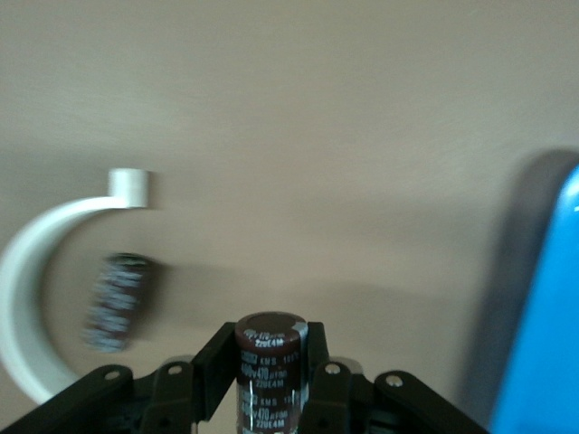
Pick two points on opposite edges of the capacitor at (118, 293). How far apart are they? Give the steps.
Physical size: about 6.7 cm
Edges: (97, 350), (134, 254)
Size in pixels = sqrt((134 - 97)^2 + (350 - 254)^2) = 103 px
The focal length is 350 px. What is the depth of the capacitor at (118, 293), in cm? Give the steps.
Depth = focal length * physical size / size in pixels = 350 * 6.7 / 103 = 22.8 cm
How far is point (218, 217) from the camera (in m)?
0.25
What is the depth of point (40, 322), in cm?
25.4
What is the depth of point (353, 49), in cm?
23.2
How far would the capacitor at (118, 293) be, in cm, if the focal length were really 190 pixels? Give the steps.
Depth = focal length * physical size / size in pixels = 190 * 6.7 / 103 = 12.4 cm
